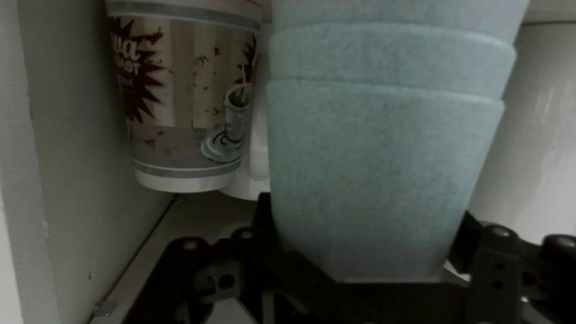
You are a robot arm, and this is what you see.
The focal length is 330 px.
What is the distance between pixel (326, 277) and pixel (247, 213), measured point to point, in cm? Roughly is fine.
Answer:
29 cm
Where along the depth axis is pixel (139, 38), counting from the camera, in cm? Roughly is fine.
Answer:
17 cm
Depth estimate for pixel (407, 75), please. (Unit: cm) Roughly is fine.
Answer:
9 cm
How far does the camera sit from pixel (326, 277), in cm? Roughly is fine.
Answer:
9 cm
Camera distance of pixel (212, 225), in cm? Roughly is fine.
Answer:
33 cm
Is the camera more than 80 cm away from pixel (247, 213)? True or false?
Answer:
false
